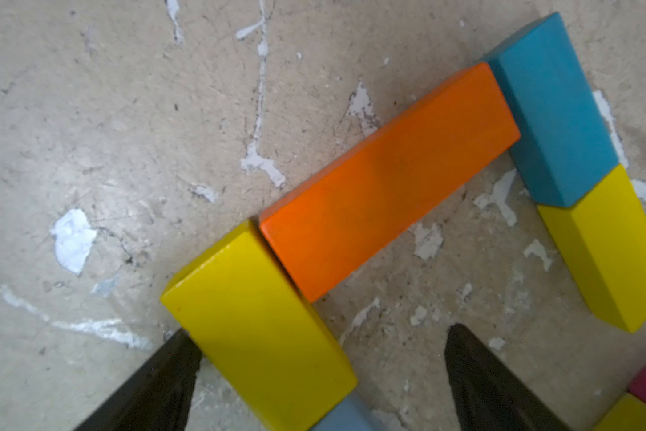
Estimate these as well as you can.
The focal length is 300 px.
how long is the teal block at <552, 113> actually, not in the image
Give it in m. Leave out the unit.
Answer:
0.061
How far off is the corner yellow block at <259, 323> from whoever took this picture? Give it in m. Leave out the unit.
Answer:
0.088
